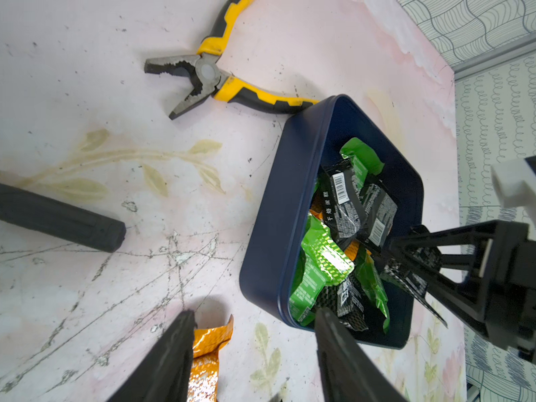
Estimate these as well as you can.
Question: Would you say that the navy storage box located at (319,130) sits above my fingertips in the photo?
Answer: yes

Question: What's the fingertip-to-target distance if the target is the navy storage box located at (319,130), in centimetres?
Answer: 14.5

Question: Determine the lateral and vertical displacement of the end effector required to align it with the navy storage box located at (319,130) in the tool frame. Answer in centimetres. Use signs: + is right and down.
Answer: 5.2, -4.9

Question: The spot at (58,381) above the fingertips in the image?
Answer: no

